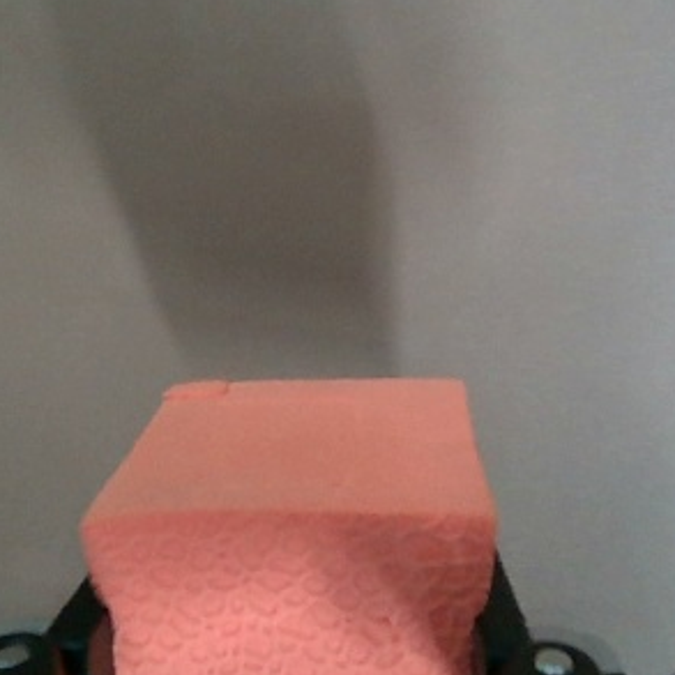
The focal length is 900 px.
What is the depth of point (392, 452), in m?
0.146
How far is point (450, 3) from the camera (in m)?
0.216
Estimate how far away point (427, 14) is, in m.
0.218
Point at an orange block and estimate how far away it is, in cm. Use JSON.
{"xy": [291, 533], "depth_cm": 12.5}
